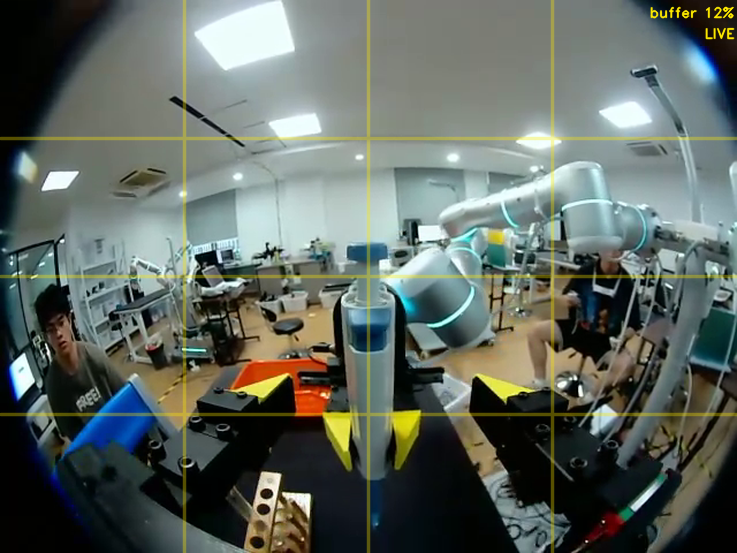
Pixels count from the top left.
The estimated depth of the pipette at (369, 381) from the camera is eleven centimetres.
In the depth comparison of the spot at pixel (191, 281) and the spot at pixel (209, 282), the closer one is the spot at pixel (209, 282).
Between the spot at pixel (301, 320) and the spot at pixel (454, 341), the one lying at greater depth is the spot at pixel (301, 320).
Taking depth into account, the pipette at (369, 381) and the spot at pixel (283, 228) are five hundred thirty-nine centimetres apart.
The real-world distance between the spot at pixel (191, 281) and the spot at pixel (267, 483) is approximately three hundred twelve centimetres.
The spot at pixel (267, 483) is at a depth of twenty-five centimetres.
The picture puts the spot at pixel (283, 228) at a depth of four hundred ninety centimetres.
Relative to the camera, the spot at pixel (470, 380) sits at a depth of one hundred seventy-six centimetres.
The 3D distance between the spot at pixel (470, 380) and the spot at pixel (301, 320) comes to one hundred sixty-one centimetres.
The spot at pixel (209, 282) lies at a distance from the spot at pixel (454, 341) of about two hundred fifty centimetres.
